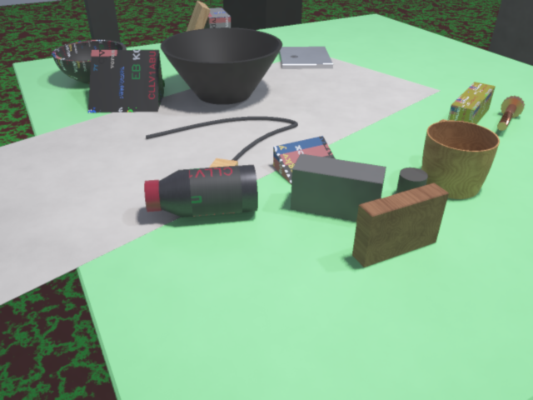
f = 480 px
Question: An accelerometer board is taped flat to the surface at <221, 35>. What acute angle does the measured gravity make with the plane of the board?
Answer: 28°

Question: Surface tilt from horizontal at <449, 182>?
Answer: 83°

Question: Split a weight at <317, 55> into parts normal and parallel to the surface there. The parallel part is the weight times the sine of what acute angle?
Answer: 0°

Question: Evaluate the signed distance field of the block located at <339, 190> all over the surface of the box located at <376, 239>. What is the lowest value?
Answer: 3 centimeters

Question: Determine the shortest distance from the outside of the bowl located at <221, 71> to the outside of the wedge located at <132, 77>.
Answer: 1 centimeter

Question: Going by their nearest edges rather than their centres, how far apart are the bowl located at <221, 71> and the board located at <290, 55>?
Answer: 9 centimeters

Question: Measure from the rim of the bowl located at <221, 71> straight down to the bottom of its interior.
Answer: 7 centimeters

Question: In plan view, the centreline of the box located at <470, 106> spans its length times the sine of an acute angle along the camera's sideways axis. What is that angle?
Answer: 35°

